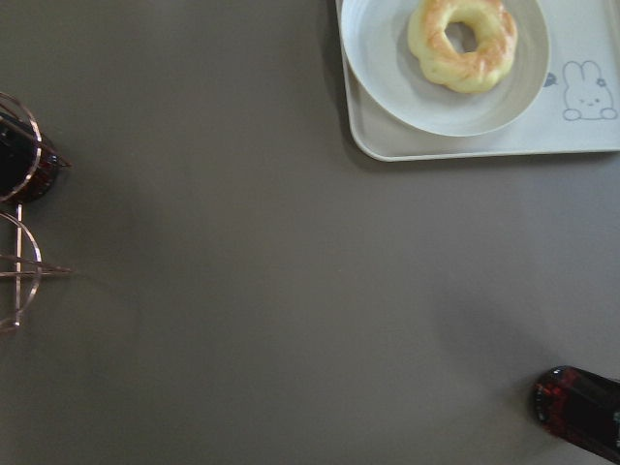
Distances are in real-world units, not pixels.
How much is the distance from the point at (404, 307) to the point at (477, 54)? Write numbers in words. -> twenty-four centimetres
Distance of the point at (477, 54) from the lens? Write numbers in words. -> forty-one centimetres
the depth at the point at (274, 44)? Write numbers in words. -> forty-one centimetres
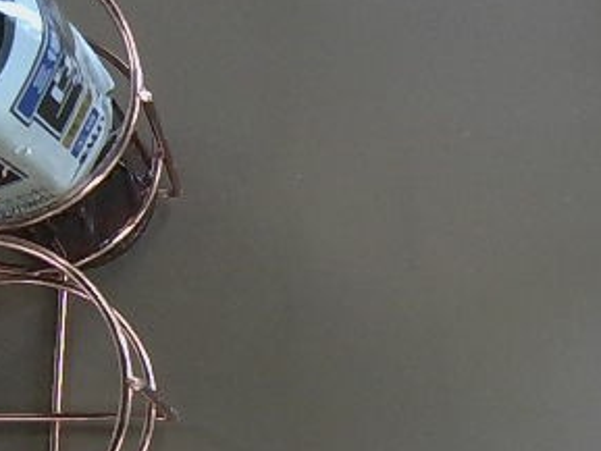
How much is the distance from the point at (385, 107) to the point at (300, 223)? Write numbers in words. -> six centimetres
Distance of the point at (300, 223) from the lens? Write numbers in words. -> thirty-nine centimetres
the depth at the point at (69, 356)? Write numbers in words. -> thirty-eight centimetres
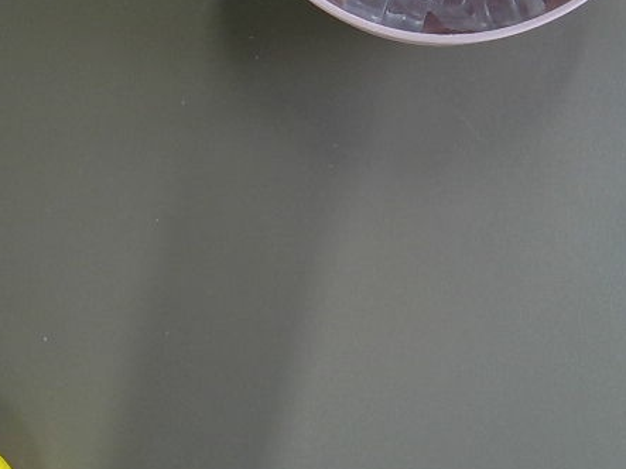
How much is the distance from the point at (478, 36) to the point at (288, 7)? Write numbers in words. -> fourteen centimetres
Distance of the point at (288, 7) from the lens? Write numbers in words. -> thirty-six centimetres
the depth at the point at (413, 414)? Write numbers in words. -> thirty-seven centimetres
